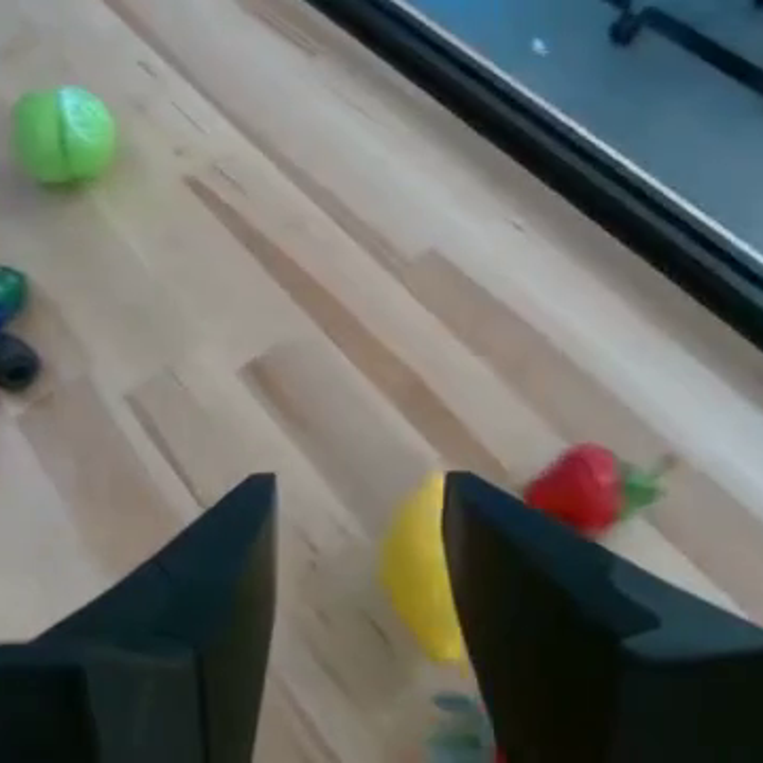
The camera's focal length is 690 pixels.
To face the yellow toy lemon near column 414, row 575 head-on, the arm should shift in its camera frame down.
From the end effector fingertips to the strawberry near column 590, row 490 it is 16.8 centimeters.
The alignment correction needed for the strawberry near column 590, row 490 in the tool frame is 9.3 centimeters right and 6.7 centimeters down.
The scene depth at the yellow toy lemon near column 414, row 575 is 23.9 centimeters.
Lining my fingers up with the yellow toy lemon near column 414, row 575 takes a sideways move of 2.8 centimeters right.
